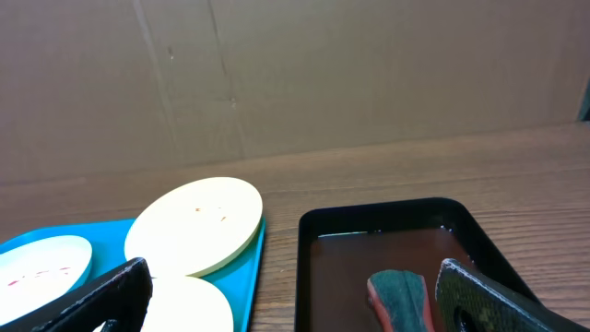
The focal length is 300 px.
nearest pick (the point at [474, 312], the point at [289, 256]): point at [474, 312]
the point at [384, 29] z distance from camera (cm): 53.1
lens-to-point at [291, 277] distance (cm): 33.1
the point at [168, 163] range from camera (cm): 67.9
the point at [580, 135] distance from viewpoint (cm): 52.9
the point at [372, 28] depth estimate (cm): 53.1
